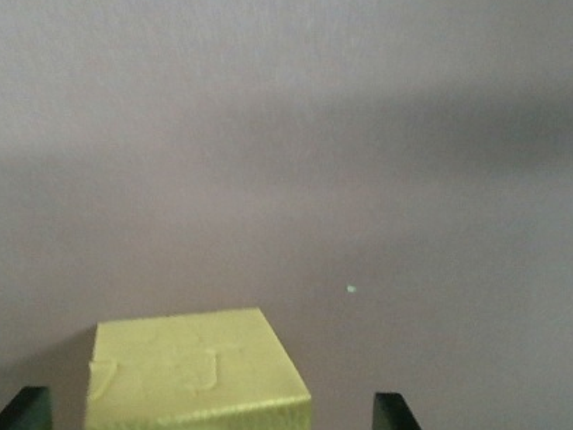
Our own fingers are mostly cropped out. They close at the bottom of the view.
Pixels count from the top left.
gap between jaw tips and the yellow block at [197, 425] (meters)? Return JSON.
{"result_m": 0.026}
